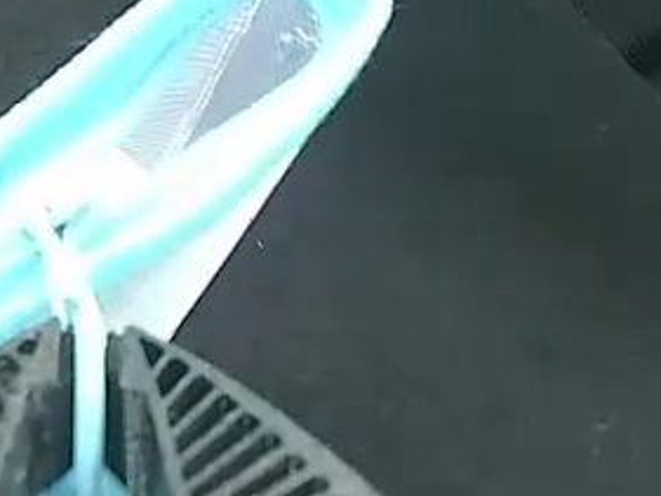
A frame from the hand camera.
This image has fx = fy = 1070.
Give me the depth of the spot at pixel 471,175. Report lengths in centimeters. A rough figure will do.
Approx. 44 cm
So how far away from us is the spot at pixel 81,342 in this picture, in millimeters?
Approx. 126 mm
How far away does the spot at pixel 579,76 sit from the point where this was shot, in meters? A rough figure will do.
Approx. 0.48 m
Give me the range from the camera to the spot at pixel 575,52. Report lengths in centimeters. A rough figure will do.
Approx. 49 cm
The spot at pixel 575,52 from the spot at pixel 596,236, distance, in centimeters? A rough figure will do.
Approx. 9 cm
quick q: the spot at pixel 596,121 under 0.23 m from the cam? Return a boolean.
False
